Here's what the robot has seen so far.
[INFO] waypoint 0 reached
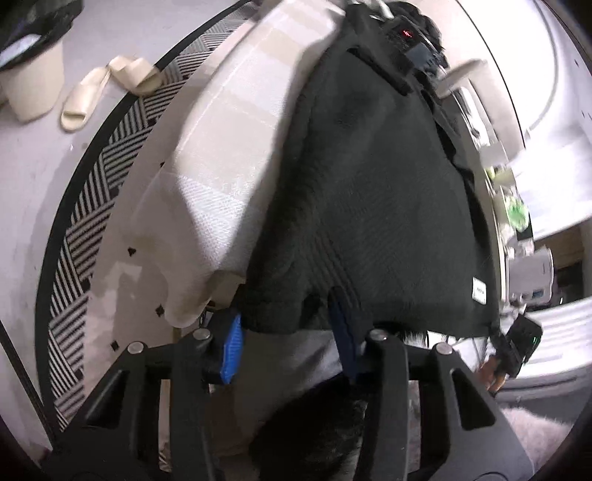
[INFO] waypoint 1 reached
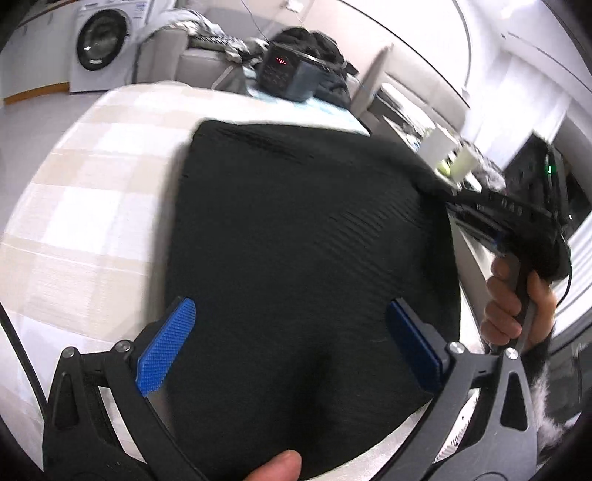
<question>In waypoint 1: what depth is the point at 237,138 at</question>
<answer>Close to 28.5 centimeters.</answer>
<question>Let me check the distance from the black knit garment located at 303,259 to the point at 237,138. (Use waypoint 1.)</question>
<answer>18.6 centimeters or so.</answer>
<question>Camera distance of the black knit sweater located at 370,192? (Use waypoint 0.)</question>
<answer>Approximately 21.2 centimeters.</answer>
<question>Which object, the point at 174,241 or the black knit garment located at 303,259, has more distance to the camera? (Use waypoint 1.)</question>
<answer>I'd go with the black knit garment located at 303,259.</answer>
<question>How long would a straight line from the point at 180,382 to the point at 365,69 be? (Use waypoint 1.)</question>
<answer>My estimate is 299.3 centimeters.</answer>
